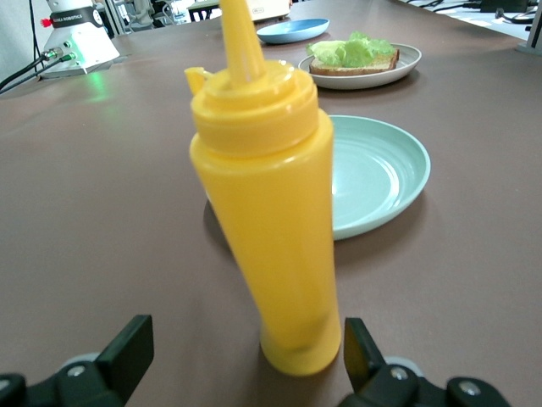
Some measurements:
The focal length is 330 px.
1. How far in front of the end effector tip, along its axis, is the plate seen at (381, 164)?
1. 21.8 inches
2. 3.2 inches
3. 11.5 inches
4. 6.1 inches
4
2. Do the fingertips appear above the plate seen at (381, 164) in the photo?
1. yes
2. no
2
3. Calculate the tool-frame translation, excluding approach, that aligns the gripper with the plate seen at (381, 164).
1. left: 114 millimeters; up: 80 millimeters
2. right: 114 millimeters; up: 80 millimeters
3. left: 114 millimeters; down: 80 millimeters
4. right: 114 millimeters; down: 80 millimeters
2
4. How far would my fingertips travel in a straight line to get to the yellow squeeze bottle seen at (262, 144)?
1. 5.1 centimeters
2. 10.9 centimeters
2
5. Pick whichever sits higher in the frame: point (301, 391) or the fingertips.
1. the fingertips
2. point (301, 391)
1
